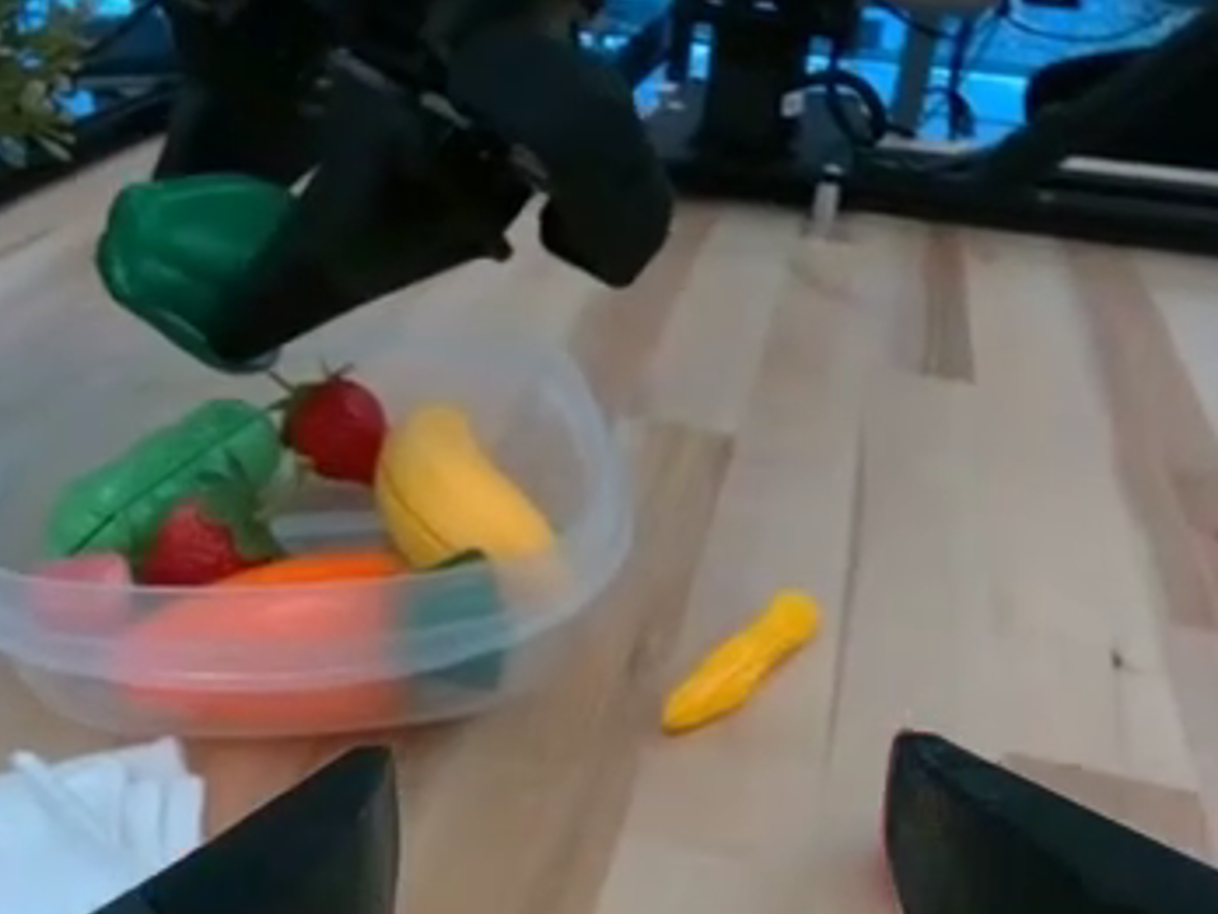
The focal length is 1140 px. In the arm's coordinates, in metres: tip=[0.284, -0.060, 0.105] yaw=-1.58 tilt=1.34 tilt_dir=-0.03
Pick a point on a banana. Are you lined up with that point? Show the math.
Banana: at (463, 506)
Spot straight below the gripper: below the image
Gap right in the image ≈ -0.023 m
Gap up in the image ≈ 0.193 m
Image right, in the arm's axes = (cos(yaw), sin(yaw)) = (cos(-1.58), sin(-1.58)) = (-0.009, -1.000)
Image up, in the arm's axes = (-sin(yaw), cos(yaw)) = (1.000, -0.009)
Move = gap right × image right + gap up × image up = -0.023 × (-0.009, -1.000) + 0.193 × (1.000, -0.009) = (0.193, 0.021) m
Goal = tip + move = (0.284, -0.060) + (0.193, 0.021) = (0.477, -0.039) m
Distance to move = √(0.193² + 0.021²) = 0.194 m
Lined up (within 0.02 m)? 0.194 ≥ 0.02, so no
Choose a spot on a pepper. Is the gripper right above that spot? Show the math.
Pepper: at (204, 264)
Spot straight below the gripper: below the image
Gap right in the image ≈ -0.094 m
Gap up in the image ≈ 0.208 m
Image right, in the arm's axes = (cos(yaw), sin(yaw)) = (cos(-1.58), sin(-1.58)) = (-0.009, -1.000)
Image up, in the arm's axes = (-sin(yaw), cos(yaw)) = (1.000, -0.009)
Move = gap right × image right + gap up × image up = -0.094 × (-0.009, -1.000) + 0.208 × (1.000, -0.009) = (0.209, 0.092) m
Goal = tip + move = (0.284, -0.060) + (0.209, 0.092) = (0.493, 0.032) m
Distance to move = √(0.209² + 0.092²) = 0.228 m
Lined up (within 0.02 m)? 0.228 ≥ 0.02, so no
